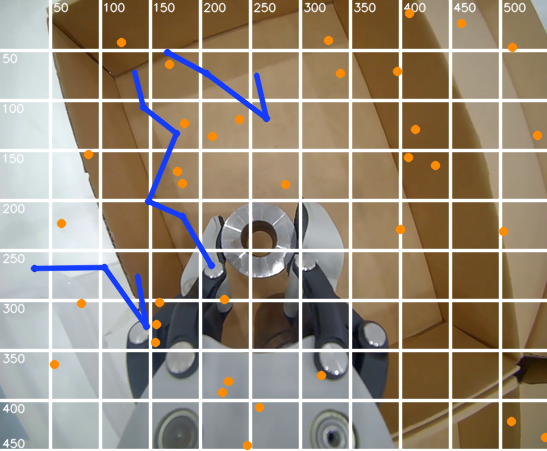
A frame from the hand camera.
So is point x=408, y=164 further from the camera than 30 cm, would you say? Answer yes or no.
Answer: no
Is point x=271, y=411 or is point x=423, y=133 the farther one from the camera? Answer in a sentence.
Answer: Of point x=271, y=411 and point x=423, y=133, the one sitting further away is point x=423, y=133.
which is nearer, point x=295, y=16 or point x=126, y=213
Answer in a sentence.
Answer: Of the two, point x=295, y=16 and point x=126, y=213, the one nearest the camera is point x=126, y=213.
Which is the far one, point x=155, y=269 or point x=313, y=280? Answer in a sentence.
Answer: Between point x=155, y=269 and point x=313, y=280, the greater distance from the camera belongs to point x=155, y=269.
